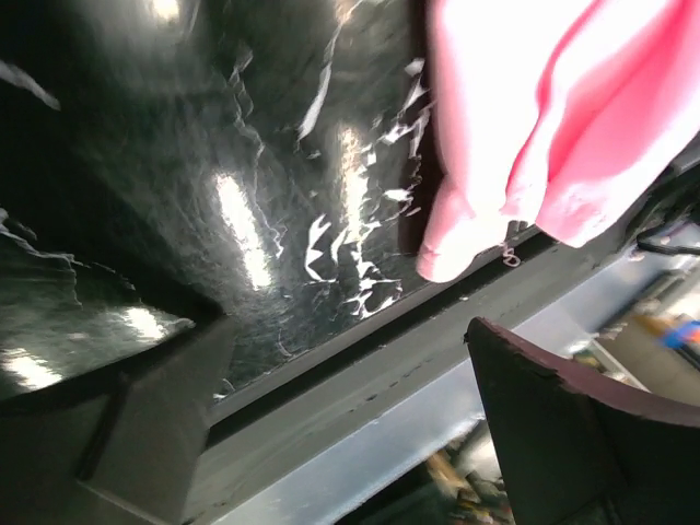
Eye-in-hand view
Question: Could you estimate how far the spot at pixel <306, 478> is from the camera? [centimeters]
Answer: 37.0 centimeters.

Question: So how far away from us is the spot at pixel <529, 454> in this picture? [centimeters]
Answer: 10.3 centimeters.

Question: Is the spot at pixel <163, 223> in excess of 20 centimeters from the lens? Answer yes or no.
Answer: No.

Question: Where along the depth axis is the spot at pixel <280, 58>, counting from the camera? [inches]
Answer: Roughly 3.7 inches from the viewpoint.

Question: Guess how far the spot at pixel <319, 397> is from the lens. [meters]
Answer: Roughly 0.250 meters from the viewpoint.

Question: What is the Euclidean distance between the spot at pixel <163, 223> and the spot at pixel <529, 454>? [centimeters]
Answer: Somewhere around 10.8 centimeters.

